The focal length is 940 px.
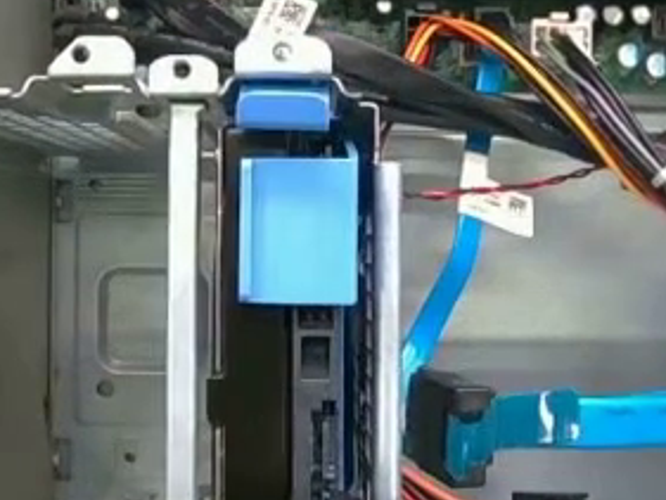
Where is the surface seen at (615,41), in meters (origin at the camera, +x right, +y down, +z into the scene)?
(0.092, -0.069, 0.309)

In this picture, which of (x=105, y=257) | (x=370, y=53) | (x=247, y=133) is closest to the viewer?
(x=247, y=133)

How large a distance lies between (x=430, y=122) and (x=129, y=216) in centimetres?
11.8

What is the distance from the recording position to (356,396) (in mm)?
181

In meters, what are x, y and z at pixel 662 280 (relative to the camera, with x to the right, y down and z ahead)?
(0.115, 0.010, 0.334)

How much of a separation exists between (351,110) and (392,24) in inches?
5.44

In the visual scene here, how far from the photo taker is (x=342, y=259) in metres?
0.17

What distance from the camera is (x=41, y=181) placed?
1.007 feet

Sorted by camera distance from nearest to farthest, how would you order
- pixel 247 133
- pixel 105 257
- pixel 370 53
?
pixel 247 133
pixel 370 53
pixel 105 257

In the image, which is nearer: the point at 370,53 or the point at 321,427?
the point at 321,427

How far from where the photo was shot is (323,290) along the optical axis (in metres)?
0.17

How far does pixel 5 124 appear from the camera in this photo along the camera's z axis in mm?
225

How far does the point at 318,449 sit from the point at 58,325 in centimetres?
17.4

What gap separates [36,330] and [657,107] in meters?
0.22

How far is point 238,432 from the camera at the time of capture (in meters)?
0.17

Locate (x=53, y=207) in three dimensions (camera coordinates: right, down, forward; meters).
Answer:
(-0.097, -0.015, 0.321)

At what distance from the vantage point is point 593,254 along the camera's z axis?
33.3 centimetres

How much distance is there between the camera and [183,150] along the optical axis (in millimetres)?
172

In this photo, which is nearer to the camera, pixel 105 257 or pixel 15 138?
pixel 15 138

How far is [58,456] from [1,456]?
65 millimetres

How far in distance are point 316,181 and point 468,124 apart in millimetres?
101

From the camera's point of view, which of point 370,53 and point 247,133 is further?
point 370,53

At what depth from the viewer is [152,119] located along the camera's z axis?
0.687ft
